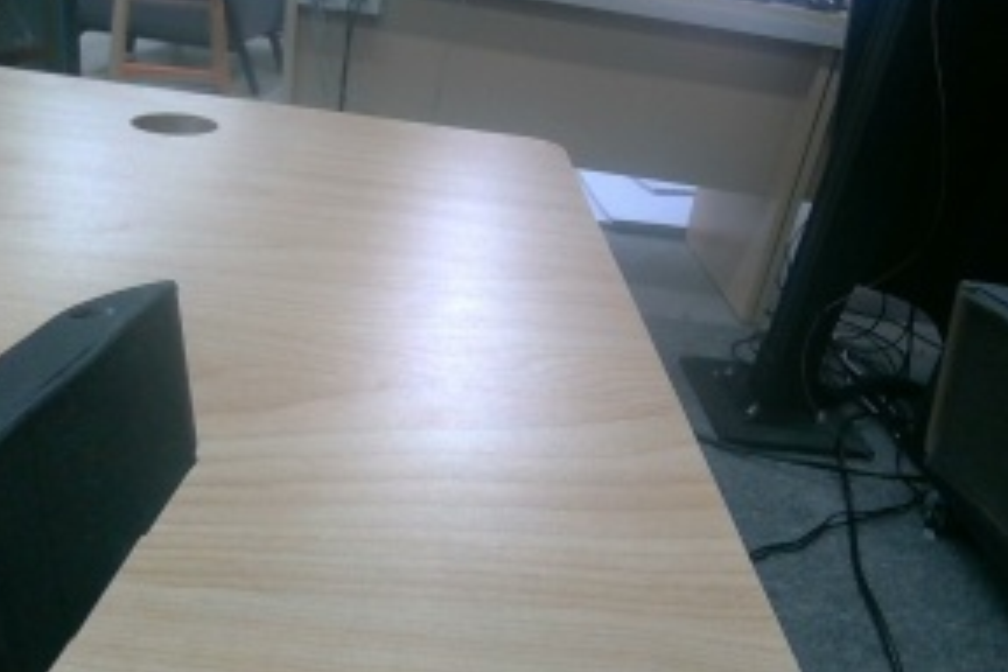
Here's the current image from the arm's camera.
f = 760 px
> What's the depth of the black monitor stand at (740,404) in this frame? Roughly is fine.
I'd say 1429 mm.
